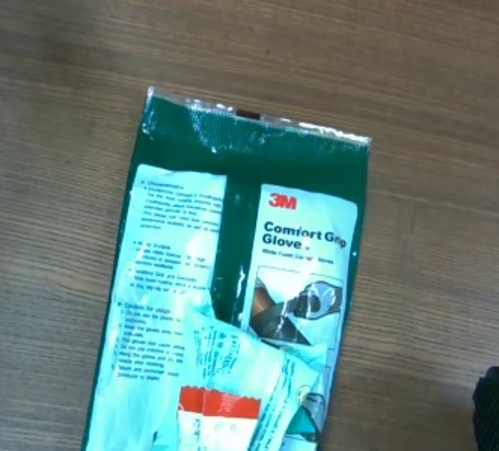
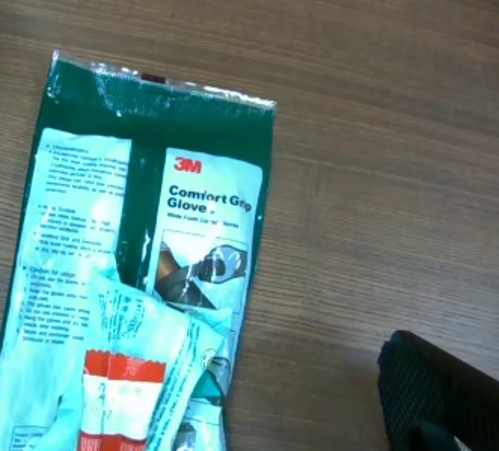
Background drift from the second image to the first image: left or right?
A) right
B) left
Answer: A
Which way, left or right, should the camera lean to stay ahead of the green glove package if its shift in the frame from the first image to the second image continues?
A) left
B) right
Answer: A
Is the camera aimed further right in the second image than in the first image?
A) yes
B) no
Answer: A
